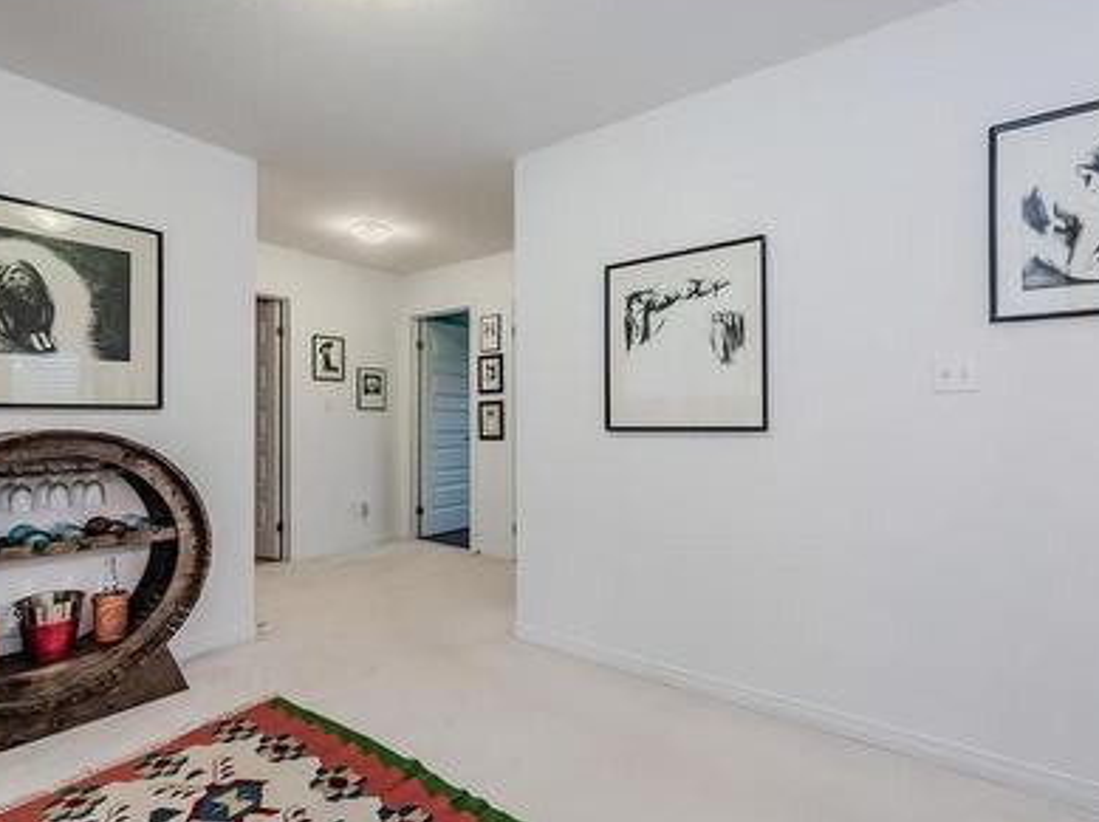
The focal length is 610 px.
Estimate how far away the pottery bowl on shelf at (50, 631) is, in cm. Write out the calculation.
Edges: (50, 591), (50, 664)
True size ≈ 26.9 cm
Size in the image = 664 - 591 = 73 px
Distance = focal length × true size / size in the image = 610 × 26.9 / 73 = 224.8 cm
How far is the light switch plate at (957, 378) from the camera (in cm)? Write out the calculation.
Edges: (932, 375), (976, 375)
True size ≈ 14.0 cm
Size in the image = 976 - 932 = 44 px
Distance = focal length × true size / size in the image = 610 × 14.0 / 44 = 194.1 cm
